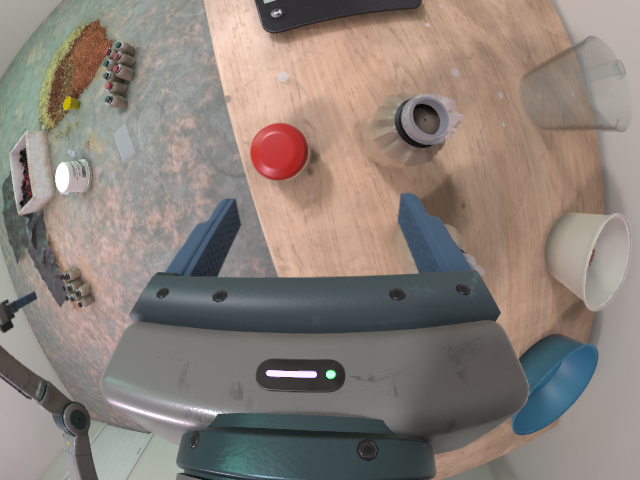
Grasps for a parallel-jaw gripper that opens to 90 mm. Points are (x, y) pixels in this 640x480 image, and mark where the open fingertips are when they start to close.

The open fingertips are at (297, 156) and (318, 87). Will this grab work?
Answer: No

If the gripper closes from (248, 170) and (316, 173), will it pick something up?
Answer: Yes

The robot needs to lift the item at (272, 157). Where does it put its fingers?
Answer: [[265, 186], [299, 120]]

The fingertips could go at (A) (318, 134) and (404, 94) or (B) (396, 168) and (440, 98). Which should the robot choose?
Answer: B

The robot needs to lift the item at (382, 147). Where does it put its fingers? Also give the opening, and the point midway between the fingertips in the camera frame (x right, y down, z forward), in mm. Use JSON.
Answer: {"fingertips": [[409, 169], [420, 84]], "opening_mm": 76, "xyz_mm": [80, -95, 199]}

